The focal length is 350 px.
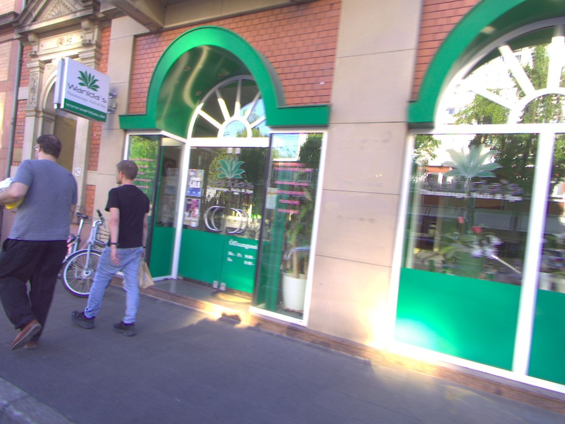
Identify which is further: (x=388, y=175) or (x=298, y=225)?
(x=298, y=225)

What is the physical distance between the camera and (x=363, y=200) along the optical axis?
3.81 meters

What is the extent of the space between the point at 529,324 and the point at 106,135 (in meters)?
6.10

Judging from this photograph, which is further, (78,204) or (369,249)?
(369,249)

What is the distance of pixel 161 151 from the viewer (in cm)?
531

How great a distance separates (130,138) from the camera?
5.55 m

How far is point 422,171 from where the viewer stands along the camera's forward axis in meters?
3.85

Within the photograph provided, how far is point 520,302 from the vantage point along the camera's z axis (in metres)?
3.30

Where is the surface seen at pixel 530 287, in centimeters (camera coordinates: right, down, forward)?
(226, 67, 330)

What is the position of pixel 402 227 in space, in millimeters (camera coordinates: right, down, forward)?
(1275, 159, 3791)

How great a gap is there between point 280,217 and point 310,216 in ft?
1.64

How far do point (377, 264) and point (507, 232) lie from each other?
25.5ft

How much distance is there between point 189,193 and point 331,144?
277 cm

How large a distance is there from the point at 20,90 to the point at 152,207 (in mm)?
5770

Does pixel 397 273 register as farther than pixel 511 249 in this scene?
No

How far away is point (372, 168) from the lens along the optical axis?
12.4 feet

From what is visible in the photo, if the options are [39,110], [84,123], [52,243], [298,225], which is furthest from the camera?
[39,110]

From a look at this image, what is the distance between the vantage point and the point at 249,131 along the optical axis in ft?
17.3

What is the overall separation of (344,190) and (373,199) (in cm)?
33

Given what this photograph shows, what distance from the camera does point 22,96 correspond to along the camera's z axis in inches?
279

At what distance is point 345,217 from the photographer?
12.7 ft

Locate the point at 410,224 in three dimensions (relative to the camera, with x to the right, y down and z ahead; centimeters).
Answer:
(138, 14, 383)

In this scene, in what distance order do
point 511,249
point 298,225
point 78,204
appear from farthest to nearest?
point 511,249 → point 298,225 → point 78,204
